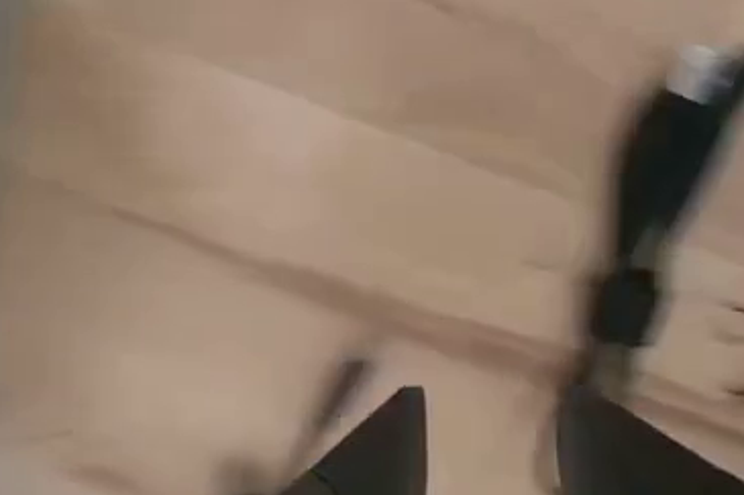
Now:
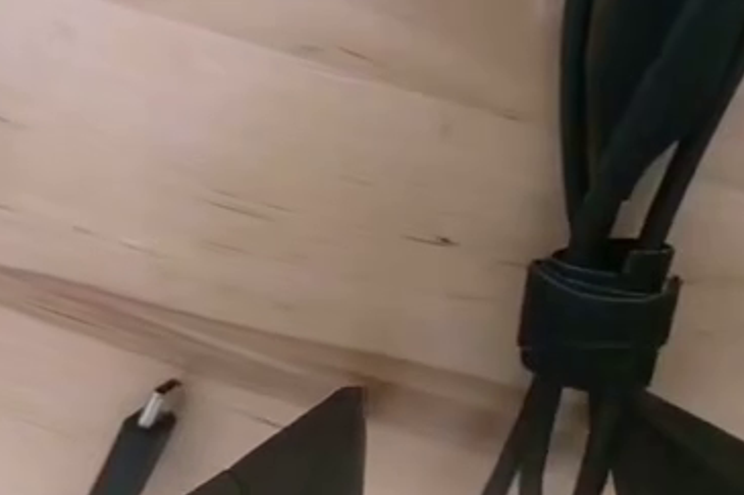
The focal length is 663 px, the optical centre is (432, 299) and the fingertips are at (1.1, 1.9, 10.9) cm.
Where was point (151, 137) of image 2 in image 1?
[383, 199]
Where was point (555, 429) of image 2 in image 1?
[594, 376]
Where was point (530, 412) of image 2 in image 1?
[587, 364]
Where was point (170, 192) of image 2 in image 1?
[389, 229]
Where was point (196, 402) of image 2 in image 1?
[385, 350]
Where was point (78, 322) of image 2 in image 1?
[323, 299]
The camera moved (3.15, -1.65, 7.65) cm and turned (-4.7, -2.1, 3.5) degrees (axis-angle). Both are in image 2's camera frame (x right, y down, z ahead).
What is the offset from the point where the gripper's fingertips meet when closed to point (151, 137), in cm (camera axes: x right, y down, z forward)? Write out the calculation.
In image 1: (383, 199)
Lens distortion: small
With the camera's turn undone = (383, 199) rotated by (4.7, 2.1, -3.5) degrees = (399, 145)
Disparity in x = 399 − 151 = 248 px
Pixels from centre = 399 − 432 = -33 px
Depth = (focal length × move right − pixels from centre × move ahead) / disparity = (663 × 3.15 − (-33) × 7.65) / 248 = (2088.45 − (-252.45)) / 248 = 2340.9 / 248 = 9.4 cm
Right of the camera = (x − centre x) × depth / focal length = (151 − 432) × 9.4 / 663 = -4.0 cm
Down from the camera = (y − centre y) × depth / focal length = (137 − 299) × 9.4 / 663 = -2.3 cm
Offset = (right, down, depth) − fingertips = (-4.0, -2.3, 9.4) − (1.1, 1.9, 10.9) = (-5.1, -4.2, -1.5) cm
Would closing now pinch that exact spot? no
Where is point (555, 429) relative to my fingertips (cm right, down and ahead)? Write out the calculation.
In image 1: (594, 376)
Lens distortion: small
With the camera's turn undone = (594, 376) rotated by (4.7, 2.1, -3.5) degrees = (622, 311)
Disparity in y = 311 − 429 = -118 px
Pixels from centre = 311 − 299 = 12 px
Depth = (focal length × move down − pixels from centre × move ahead) / disparity = (663 × (-1.65) − 12 × 7.65) / (-118) = (-1093.95 − 91.8) / (-118) = -1185.75 / (-118) = 10.0 cm
Right of the camera = (x − centre x) × depth / focal length = (555 − 432) × 10.0 / 663 = 1.9 cm
Down from the camera = (y − centre y) × depth / focal length = (429 − 299) × 10.0 / 663 = 2.0 cm
Offset = (right, down, depth) − fingertips = (1.9, 2.0, 10.0) − (1.1, 1.9, 10.9) = (0.8, 0.1, -0.9) cm
Would closing now pinch that exact spot? yes
